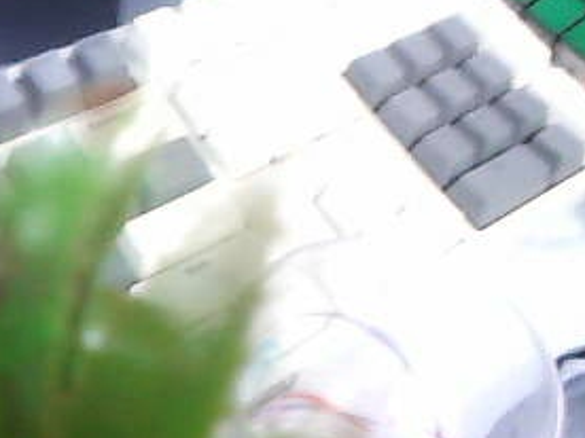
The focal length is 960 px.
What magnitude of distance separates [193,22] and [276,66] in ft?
0.105

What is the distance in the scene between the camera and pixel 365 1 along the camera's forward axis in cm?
36.5

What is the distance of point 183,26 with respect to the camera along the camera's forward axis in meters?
0.332

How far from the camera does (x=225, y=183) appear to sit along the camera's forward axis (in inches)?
11.90

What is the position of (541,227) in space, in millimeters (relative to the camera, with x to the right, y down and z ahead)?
(94, 4, 370)

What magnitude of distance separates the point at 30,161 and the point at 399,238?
117mm

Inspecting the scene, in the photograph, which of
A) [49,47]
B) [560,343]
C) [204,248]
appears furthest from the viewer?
[49,47]

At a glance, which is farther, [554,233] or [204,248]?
[554,233]

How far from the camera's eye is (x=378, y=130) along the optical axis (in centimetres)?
33.4

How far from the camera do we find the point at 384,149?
33.0 cm

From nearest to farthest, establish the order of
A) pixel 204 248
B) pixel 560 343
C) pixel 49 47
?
pixel 204 248
pixel 560 343
pixel 49 47

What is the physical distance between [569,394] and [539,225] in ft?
0.319

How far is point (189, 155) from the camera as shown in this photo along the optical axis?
0.998ft

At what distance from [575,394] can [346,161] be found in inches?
4.05

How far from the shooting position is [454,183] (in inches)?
12.98

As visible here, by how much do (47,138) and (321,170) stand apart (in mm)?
88

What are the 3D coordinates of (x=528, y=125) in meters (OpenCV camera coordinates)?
(0.083, -0.033, 0.351)

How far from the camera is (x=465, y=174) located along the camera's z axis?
33.4 centimetres

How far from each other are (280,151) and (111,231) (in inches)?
2.80

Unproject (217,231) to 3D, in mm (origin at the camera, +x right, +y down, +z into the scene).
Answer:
(-23, 4, 290)

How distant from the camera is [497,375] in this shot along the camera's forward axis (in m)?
0.237
